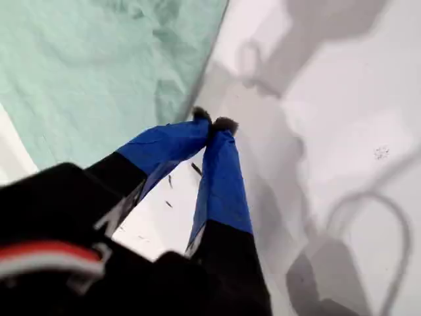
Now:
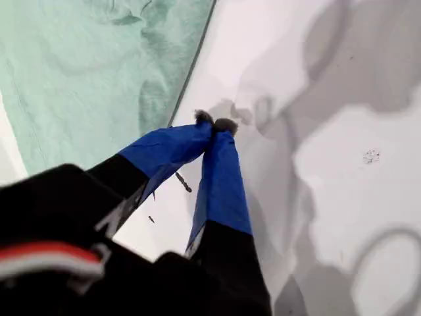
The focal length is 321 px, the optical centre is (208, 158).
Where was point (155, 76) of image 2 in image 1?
[170, 75]
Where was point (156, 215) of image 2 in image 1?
[173, 200]
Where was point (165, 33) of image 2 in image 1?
[178, 33]
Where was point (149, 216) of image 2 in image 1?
[166, 201]
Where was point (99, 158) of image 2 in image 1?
[109, 148]
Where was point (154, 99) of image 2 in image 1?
[170, 99]
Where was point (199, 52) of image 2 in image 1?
[213, 52]
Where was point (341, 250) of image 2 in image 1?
[348, 230]
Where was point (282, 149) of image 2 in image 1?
[295, 144]
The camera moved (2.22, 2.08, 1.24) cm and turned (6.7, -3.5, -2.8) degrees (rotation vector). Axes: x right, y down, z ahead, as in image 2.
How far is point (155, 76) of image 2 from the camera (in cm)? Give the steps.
Same point in image 1: (170, 75)
Lens distortion: small
Without the rotation = (170, 75) rotated by (-6.7, 3.5, 2.8) degrees = (193, 113)
Parallax in x = 193 - 155 = 38 px
Pixels from centre = 193 - 208 = -15 px
Depth = (focal length * move right - pixels from centre * move ahead) / parallax = (321 * 2.22 - (-15) * 1.24) / 38 = (712.62 - (-18.6)) / 38 = 731.22 / 38 = 19.2 cm
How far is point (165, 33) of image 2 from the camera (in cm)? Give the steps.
Same point in image 1: (178, 33)
Lens distortion: small
Without the rotation = (178, 33) rotated by (-6.7, 3.5, 2.8) degrees = (203, 74)
Parallax in y = 74 - 33 = 41 px
Pixels from centre = 74 - 158 = -84 px
Depth = (focal length * move down - pixels from centre * move ahead) / parallax = (321 * 2.08 - (-84) * 1.24) / 41 = (667.68 - (-104.16)) / 41 = 771.84 / 41 = 18.8 cm
